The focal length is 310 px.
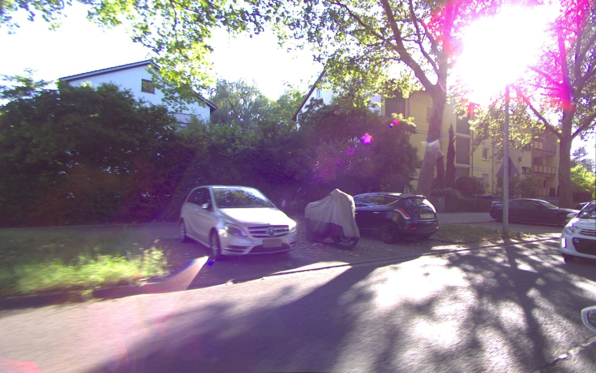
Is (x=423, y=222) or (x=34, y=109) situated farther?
(x=34, y=109)

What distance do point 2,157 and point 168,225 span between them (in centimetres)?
545

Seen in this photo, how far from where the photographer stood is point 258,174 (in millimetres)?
15317

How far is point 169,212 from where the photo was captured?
1257 centimetres

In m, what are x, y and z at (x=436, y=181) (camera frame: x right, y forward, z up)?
(11.11, 24.91, 0.59)

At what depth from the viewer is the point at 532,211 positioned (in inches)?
624

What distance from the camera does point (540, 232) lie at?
1169cm

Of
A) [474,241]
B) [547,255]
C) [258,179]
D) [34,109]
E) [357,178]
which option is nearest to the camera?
[547,255]

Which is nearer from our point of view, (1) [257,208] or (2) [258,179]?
(1) [257,208]

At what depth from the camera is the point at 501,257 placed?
23.6ft

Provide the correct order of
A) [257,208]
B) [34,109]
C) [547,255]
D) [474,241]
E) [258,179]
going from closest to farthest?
[257,208] < [547,255] < [474,241] < [34,109] < [258,179]

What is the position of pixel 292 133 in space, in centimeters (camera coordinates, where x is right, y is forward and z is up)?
(-38, 1586, 275)

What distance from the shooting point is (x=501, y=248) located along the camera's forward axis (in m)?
8.52

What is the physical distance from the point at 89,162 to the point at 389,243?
11.0 metres

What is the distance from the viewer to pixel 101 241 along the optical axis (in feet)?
23.9

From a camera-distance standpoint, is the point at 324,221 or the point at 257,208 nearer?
the point at 257,208

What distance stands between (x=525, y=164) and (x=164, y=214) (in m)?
39.5

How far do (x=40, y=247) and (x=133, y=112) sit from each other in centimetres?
635

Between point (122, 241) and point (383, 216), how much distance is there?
693 cm

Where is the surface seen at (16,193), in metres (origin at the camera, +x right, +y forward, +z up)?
(-9.46, 10.19, -0.15)

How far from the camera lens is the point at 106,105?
12008 mm

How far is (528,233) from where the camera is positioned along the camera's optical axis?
458 inches

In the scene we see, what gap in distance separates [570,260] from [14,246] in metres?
12.0
